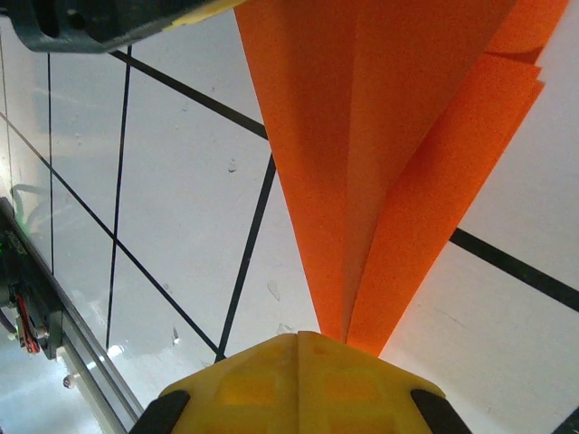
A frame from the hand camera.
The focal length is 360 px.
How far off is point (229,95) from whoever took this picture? It's about 5.0 in away.
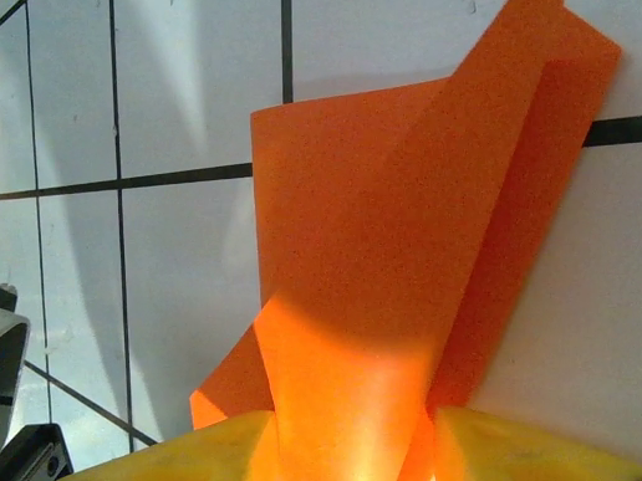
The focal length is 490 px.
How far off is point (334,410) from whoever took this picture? It's about 3.4 in away.
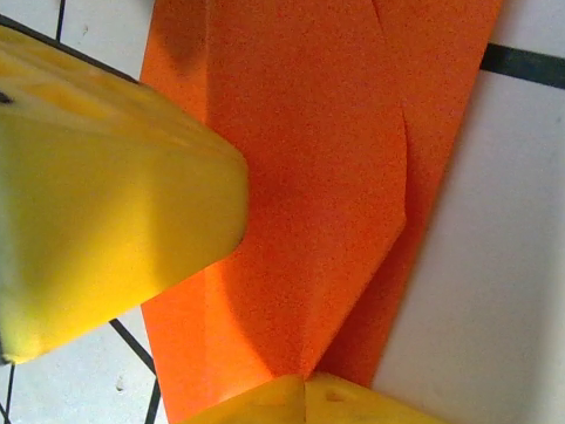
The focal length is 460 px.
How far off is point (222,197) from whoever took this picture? It's about 2.9 in away.
